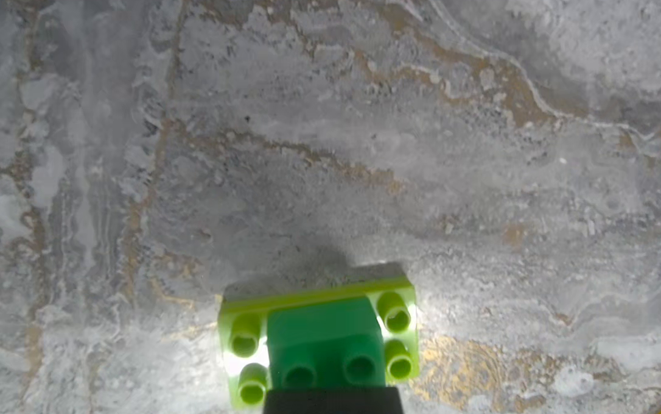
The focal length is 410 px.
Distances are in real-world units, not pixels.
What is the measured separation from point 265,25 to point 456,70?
0.057m

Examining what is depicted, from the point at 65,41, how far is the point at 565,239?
0.162 metres

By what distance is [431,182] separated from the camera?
0.130 m

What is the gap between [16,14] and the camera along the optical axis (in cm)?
11.1

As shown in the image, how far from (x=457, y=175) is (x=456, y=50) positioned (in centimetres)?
3.5

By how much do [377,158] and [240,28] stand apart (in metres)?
0.052

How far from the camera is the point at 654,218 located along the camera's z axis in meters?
0.140

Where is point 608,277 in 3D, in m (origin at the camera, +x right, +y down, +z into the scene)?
(0.099, 0.024, 0.143)

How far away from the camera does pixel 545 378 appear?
15.0 centimetres

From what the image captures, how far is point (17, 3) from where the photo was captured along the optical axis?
0.110 metres

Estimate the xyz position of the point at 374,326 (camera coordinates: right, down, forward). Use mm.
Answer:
(12, 32, 114)

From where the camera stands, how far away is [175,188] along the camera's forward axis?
123 mm

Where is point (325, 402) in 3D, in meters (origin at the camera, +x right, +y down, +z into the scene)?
(-0.001, 0.042, 0.091)

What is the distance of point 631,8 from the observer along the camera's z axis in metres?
0.125

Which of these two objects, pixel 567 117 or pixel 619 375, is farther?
pixel 619 375

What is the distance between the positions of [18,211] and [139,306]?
42 millimetres

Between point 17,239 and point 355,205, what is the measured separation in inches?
3.99

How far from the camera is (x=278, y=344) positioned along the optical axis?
0.108 meters

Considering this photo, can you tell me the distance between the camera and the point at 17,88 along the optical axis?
0.114 metres

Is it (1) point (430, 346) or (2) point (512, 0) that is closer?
(2) point (512, 0)
